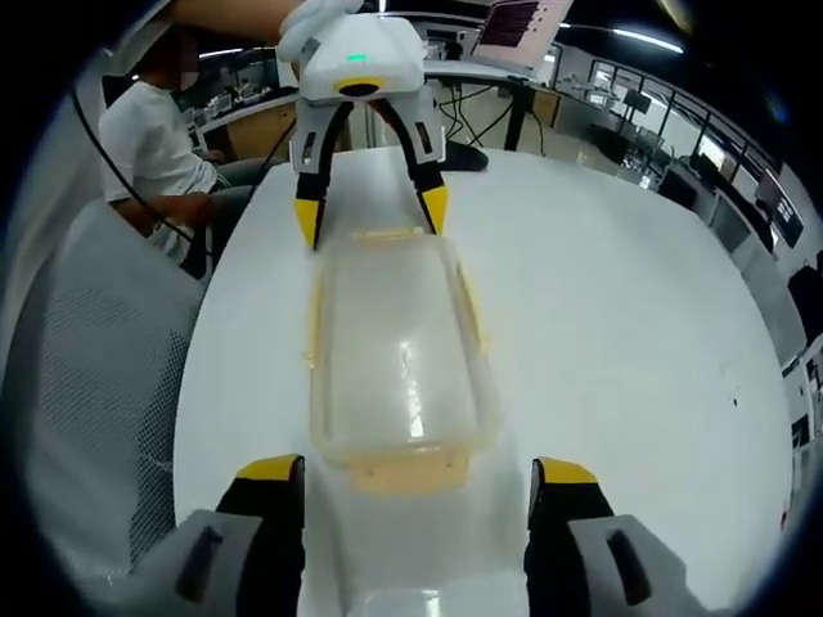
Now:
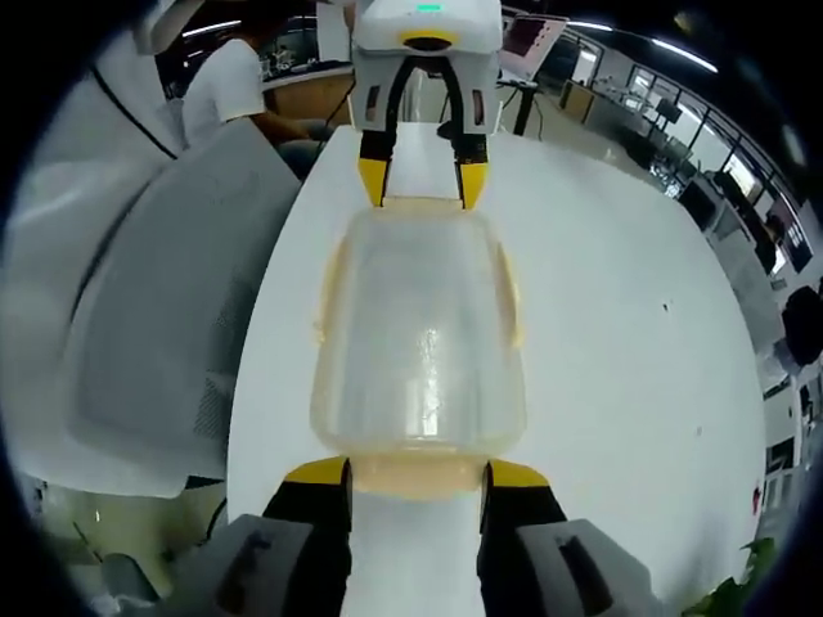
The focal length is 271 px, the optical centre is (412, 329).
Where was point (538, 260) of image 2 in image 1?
[621, 423]
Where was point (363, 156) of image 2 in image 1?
moved
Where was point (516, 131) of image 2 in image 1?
[508, 141]
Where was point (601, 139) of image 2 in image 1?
[572, 140]
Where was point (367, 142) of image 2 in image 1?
moved
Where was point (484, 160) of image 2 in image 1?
moved
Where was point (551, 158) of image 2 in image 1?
[577, 187]
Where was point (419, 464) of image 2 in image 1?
moved
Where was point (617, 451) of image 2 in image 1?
out of view
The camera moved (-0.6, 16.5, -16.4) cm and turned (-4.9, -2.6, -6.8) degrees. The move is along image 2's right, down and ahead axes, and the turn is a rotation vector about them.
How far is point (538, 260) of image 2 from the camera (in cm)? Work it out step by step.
Same point in image 1: (621, 423)
Lens distortion: too large to triangulate
Estimated depth ≈ 31.2 cm
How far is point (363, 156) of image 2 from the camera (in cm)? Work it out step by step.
Same point in image 1: it moved, so can't triangulate
Estimated depth ≈ 16.4 cm
